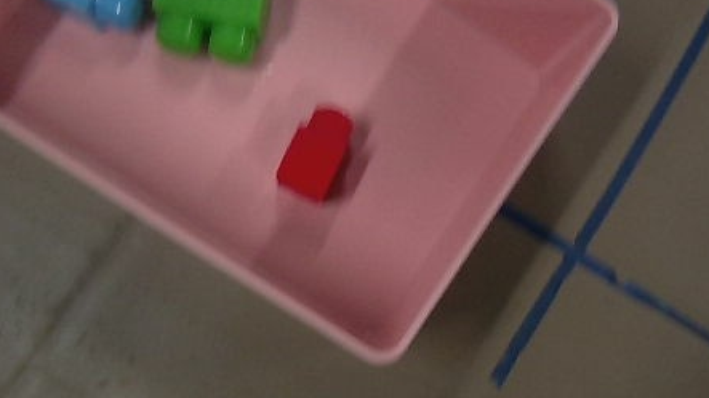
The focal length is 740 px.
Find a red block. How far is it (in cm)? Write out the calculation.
Pixel: (317, 149)
Endpoints: (299, 192), (335, 110)
Size in pixels = √((335 - 299)² + (192 - 110)²) = 90 px
True size ≈ 5.6 cm
Depth = focal length × true size / size in pixels = 740 × 5.6 / 90 = 46.0 cm
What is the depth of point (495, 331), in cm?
48.4
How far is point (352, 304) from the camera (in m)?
0.473
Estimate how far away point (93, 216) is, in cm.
45.6
